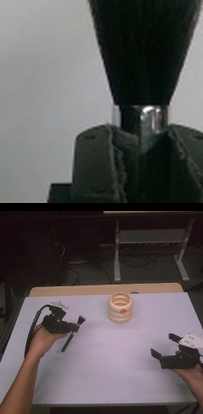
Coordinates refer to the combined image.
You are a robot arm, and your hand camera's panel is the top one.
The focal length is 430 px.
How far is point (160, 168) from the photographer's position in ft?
0.299

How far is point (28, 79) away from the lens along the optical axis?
21.2cm

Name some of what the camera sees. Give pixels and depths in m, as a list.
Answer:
- black makeup brush [143, 47]: 0.085 m

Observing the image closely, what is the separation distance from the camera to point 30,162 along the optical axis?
0.193 metres

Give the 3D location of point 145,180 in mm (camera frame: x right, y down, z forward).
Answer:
(9, 17, 90)

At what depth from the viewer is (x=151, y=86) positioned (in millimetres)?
87

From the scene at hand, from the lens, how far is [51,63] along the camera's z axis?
21.8cm

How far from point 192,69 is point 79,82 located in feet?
0.208

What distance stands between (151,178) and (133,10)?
3.5 centimetres

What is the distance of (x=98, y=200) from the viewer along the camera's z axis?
0.069 meters

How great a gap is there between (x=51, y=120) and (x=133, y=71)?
0.123m

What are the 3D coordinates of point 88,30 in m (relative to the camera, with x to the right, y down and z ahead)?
(-0.007, -0.038, 0.232)

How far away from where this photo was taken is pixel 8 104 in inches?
8.03

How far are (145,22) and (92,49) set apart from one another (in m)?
0.144

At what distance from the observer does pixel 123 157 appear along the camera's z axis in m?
0.089
